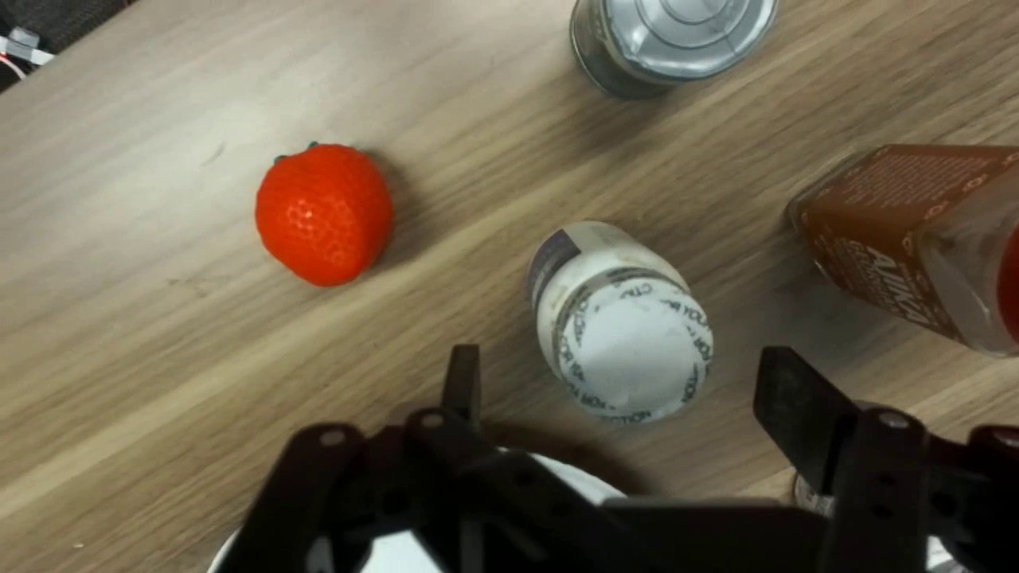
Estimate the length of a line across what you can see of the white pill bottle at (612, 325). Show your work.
Physical size ≈ 4.4 cm
Edge pixels: (554, 375), (677, 270)
Size in pixels = √((677 − 554)² + (375 − 270)²) = 162 px
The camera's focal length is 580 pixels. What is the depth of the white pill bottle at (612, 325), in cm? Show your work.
Depth = focal length × physical size ÷ size in pixels = 580 × 4.4 ÷ 162 = 15.8 cm
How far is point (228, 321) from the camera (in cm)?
22.9
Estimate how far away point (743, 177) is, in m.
0.220
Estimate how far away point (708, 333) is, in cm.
14.7
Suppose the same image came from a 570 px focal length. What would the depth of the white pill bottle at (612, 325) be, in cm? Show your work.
Depth = focal length × physical size ÷ size in pixels = 570 × 4.4 ÷ 162 = 15.5 cm
